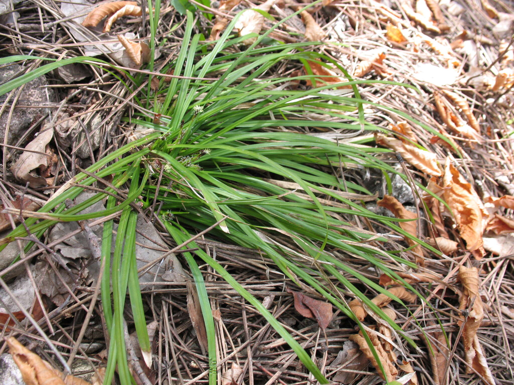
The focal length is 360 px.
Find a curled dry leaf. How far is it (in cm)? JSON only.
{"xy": [464, 207], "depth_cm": 23.4}
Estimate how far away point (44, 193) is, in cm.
18.6
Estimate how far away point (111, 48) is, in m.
0.221
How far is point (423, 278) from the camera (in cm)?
20.5
